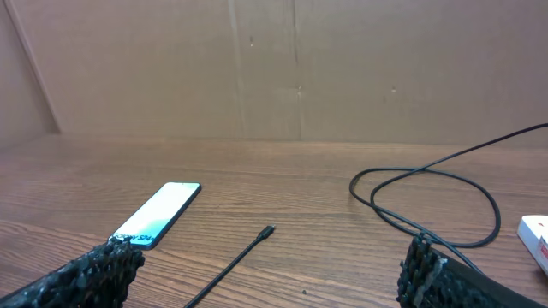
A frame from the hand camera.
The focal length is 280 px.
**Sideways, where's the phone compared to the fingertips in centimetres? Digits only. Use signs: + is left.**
18.2

